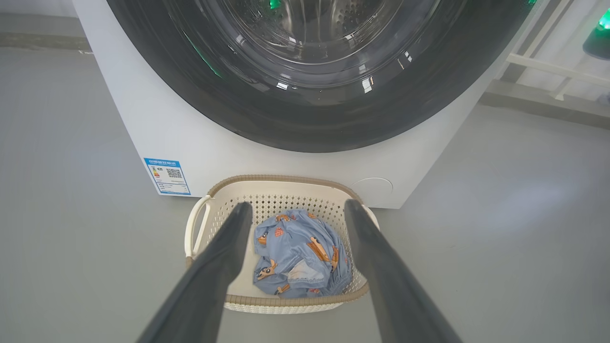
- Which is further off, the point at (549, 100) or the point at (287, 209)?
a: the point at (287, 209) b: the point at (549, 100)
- b: the point at (549, 100)
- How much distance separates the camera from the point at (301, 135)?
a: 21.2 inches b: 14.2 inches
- b: 14.2 inches
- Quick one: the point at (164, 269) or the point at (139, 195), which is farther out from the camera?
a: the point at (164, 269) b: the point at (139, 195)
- b: the point at (139, 195)
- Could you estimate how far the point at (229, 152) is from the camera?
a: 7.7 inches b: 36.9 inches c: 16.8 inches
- c: 16.8 inches
